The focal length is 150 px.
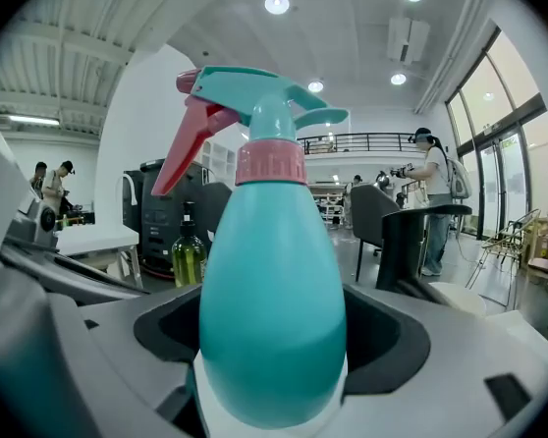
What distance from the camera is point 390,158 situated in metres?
4.234

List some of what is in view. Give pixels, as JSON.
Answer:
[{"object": "spray bottle", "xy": [272, 291]}]

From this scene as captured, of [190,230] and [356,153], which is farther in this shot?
[356,153]

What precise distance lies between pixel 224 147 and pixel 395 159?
5.540 m

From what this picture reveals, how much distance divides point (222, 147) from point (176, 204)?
7.361 ft

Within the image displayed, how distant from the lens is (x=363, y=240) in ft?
3.339

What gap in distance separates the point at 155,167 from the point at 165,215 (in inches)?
16.60

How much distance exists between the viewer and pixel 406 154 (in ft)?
12.853

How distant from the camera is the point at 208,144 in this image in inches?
98.11

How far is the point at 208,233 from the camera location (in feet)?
4.435

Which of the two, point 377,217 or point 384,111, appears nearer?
point 377,217

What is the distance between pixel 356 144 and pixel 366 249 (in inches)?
189.01

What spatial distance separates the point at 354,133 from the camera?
16.184ft

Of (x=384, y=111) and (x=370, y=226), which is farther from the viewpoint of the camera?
(x=384, y=111)

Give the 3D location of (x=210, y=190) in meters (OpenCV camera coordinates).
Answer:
(-0.472, -0.215, 1.044)

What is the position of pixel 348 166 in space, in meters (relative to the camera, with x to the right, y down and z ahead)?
(2.820, -1.992, 5.098)

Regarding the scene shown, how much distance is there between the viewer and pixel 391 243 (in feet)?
0.389

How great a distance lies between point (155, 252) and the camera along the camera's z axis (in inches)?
42.18
